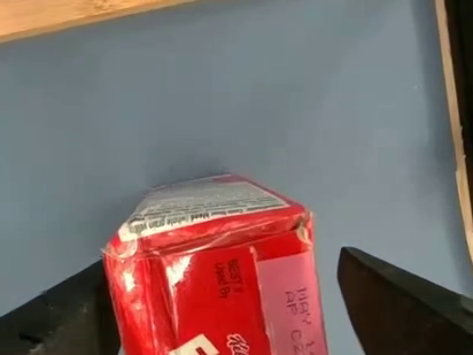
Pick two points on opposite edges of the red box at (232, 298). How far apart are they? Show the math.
Physical size ≈ 4.1 cm
Edge pixels: (116, 313), (316, 289)
Apparent size = √((316 - 116)² + (313 - 289)²) = 201 px
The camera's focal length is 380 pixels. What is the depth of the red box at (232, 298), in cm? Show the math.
Distance from the camera = focal length · physical size / apparent size = 380 · 4.1 / 201 = 7.8 cm
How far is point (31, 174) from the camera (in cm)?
18.4
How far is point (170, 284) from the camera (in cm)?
7.5
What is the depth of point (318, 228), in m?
0.204
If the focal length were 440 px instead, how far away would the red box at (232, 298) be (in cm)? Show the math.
Distance from the camera = focal length · physical size / apparent size = 440 · 4.1 / 201 = 9.0 cm
